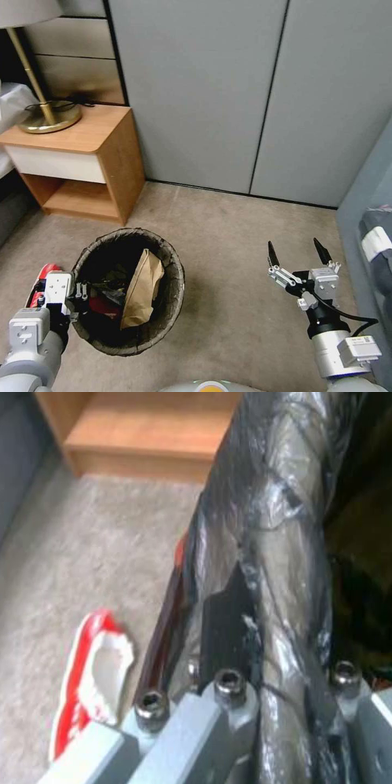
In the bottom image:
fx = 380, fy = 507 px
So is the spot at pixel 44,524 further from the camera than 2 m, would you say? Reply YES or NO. NO
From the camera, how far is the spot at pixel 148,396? 0.767 m
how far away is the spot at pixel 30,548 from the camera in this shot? 0.749 m
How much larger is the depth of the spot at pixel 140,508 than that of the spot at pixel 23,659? 0.099 m
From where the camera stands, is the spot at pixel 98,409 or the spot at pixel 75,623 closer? the spot at pixel 75,623
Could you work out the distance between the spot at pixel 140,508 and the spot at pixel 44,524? 0.196 m
